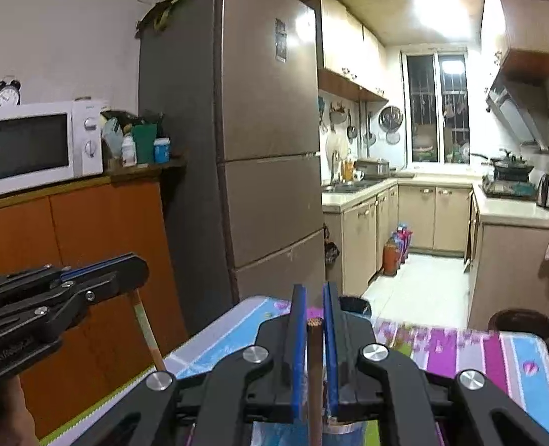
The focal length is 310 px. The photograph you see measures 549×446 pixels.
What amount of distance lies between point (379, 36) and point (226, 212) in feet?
9.35

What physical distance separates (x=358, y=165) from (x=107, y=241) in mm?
2565

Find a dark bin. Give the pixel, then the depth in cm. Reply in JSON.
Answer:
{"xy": [521, 325], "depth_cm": 117.3}

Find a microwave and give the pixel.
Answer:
(39, 148)

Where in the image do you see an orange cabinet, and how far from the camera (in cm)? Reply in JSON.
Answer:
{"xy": [77, 259], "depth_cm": 80.0}

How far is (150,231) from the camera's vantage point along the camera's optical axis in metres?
1.02

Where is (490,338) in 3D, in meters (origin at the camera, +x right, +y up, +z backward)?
(0.459, -0.257, -0.519)

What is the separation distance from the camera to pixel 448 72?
2.79 m

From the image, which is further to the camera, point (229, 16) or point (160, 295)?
point (160, 295)

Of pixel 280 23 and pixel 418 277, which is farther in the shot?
pixel 418 277

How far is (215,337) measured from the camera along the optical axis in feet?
2.24

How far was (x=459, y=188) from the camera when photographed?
2584 millimetres

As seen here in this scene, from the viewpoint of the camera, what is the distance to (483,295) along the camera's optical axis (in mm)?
1400

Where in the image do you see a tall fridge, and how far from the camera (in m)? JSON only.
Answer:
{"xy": [259, 148], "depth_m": 1.039}

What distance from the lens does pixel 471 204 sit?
93.48 inches

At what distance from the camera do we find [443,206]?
2686 mm

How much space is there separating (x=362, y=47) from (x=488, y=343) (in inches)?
104.04

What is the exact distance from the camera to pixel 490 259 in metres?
1.32

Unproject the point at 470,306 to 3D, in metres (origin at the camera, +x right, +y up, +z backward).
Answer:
(1.156, -0.513, -1.542)

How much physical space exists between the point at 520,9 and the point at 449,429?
6.056ft

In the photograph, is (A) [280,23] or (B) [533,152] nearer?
(A) [280,23]
